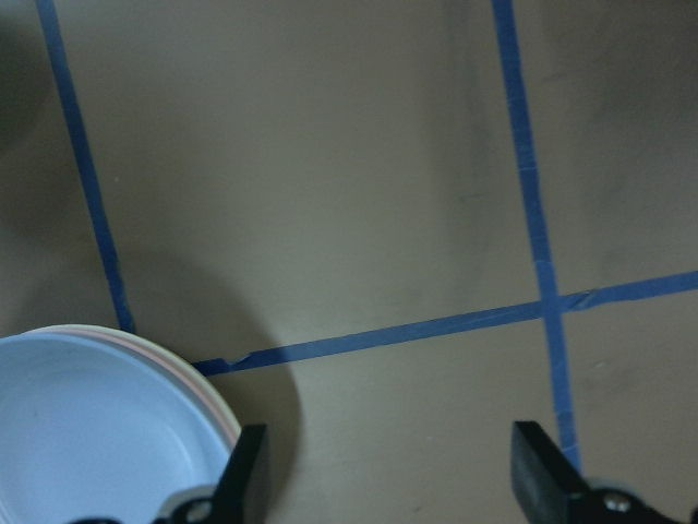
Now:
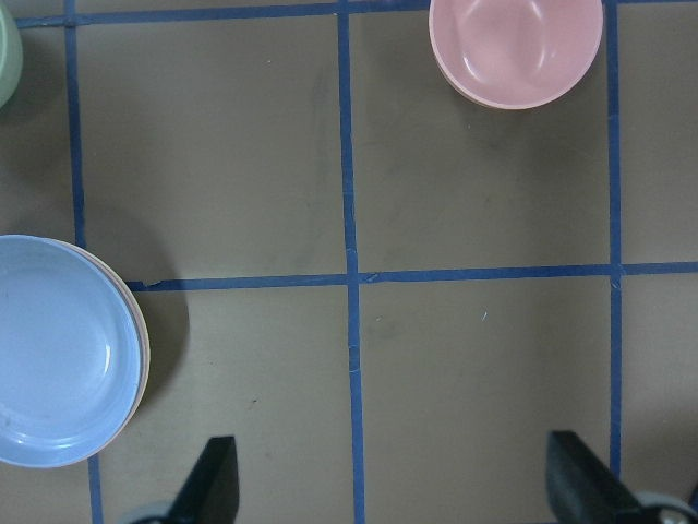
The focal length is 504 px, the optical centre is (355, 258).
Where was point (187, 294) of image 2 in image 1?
[292, 367]
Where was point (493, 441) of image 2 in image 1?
out of view
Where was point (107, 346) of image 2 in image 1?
[191, 461]
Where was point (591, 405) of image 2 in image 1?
out of view
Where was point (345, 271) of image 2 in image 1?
[537, 296]
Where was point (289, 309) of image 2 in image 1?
[453, 369]
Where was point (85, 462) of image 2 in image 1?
out of view
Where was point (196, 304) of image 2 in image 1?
[308, 380]
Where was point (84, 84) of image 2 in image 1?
[79, 72]
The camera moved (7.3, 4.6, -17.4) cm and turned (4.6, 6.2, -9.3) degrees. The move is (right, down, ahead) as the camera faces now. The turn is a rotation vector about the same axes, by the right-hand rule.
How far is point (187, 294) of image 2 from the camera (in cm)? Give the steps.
In image 1: (292, 367)
Lens distortion: small
Without the rotation = (292, 367) rotated by (-4.6, -6.2, 9.3) degrees = (213, 396)
Disparity in y = 396 - 294 = 102 px
Pixels from centre = 396 - 258 = 138 px
Depth = (focal length * move down - pixels from centre * move ahead) / disparity = (504 * 4.6 - 138 * (-17.4)) / 102 = (2318.4 - (-2401.2)) / 102 = 4719.6 / 102 = 46.3 cm
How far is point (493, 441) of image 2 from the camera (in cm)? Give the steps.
In image 1: out of view, so can't triangulate
Depth ~ 46.6 cm
